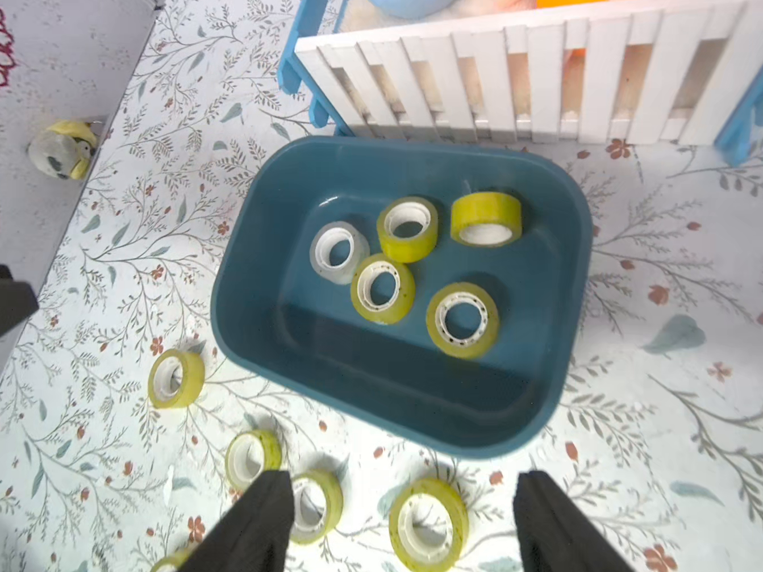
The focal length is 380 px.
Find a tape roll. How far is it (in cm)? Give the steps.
Position in the image: (427, 555)
Edges: (389, 527), (468, 527)
Span in the image = 468 - 389 = 79 px
Actual span: about 5.0 cm
Depth = focal length * actual span / span in the image = 380 * 5.0 / 79 = 24.1 cm
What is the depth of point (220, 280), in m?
0.284
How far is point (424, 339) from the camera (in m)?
0.284
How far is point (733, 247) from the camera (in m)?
0.233
